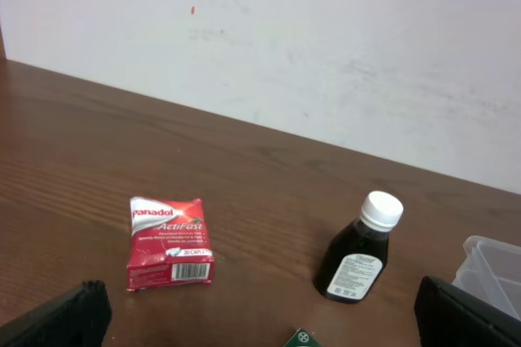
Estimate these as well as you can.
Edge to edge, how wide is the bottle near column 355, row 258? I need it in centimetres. 4.7 cm
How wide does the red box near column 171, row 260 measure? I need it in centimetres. 6.4 cm
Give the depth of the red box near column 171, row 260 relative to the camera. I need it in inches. 10.4 in
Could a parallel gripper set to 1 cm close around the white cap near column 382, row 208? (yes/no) no
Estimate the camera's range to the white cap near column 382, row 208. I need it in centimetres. 25.5 cm
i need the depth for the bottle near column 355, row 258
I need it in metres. 0.276 m
